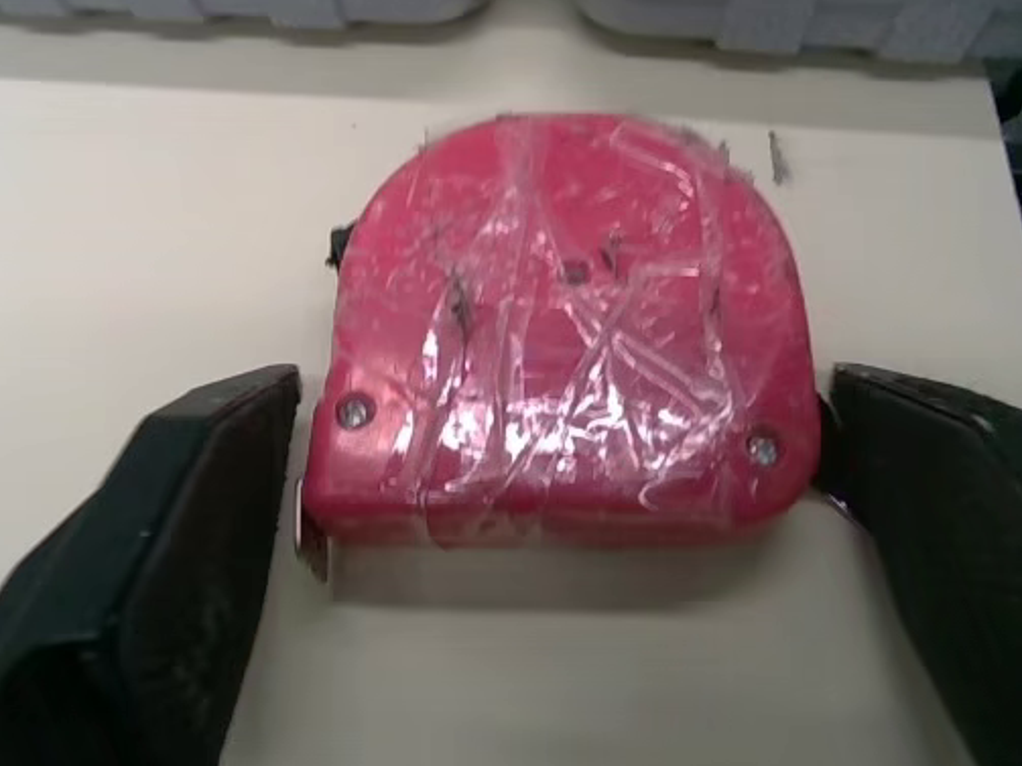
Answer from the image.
Planning a pinch grasp: is the red tape measure narrower than the 3 in finger gap?
yes

